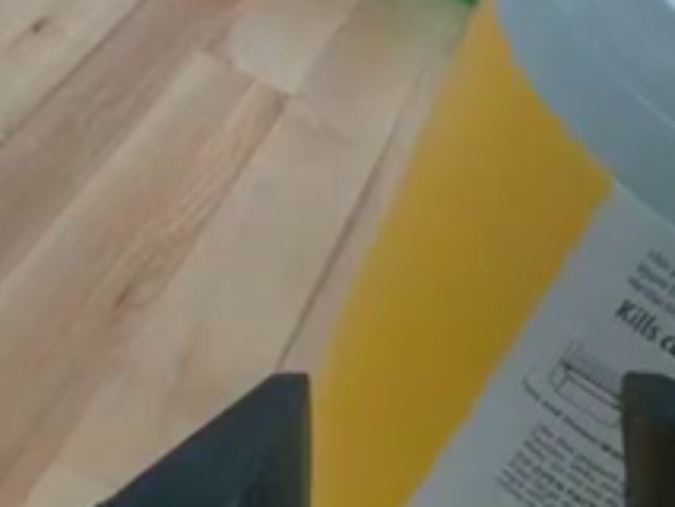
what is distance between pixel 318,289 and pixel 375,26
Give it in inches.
About 7.2 in
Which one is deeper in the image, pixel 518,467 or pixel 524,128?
Pixel 518,467
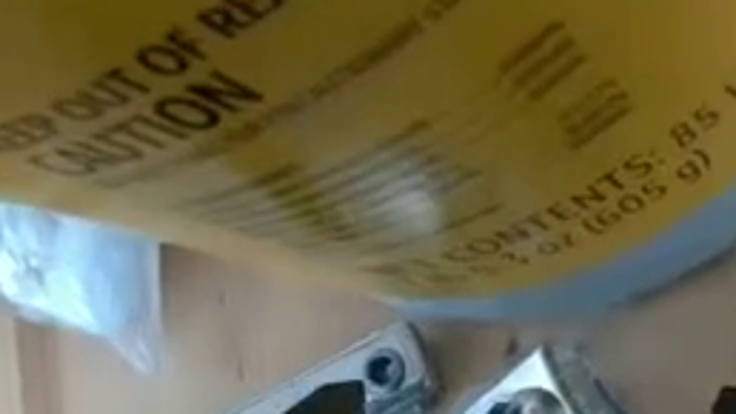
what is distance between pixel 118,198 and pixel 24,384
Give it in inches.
About 4.9 in
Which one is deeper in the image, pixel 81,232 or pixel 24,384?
Pixel 24,384
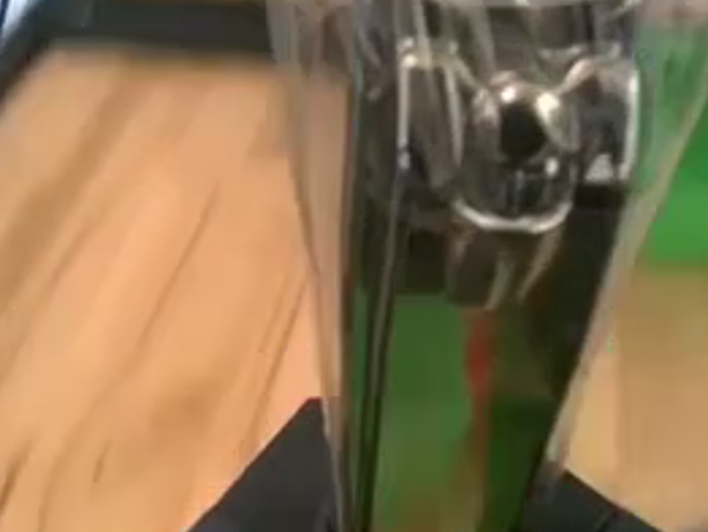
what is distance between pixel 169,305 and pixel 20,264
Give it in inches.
About 3.7 in
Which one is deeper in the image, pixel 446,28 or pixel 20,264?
Pixel 20,264
